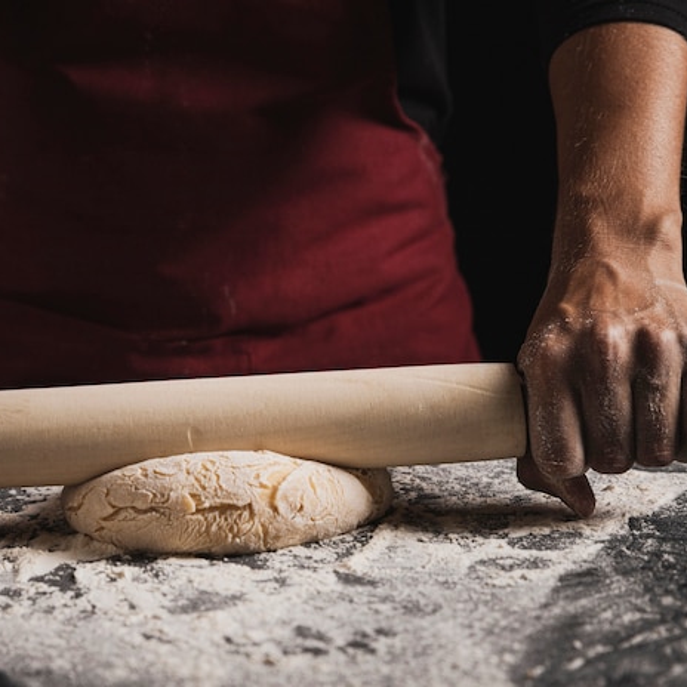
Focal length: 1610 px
Q: How far does the raw dough lie from the point of view of this shot?
A: 758 mm
Q: How far does the rolling pin seen at (233, 421) lie from the point of view of this shot?
A: 787 mm
Q: How far does the point at (373, 114) lie from the point of view of this shot?
A: 996 mm
Q: How far does the point at (159, 406) lie from the point of view of this shot?
A: 787 mm
Q: How far does the point at (298, 508) lie from the point of view of this shot?
A: 762 mm
Q: How far does the point at (364, 307) lie from the point of view of this shot?
A: 998 mm
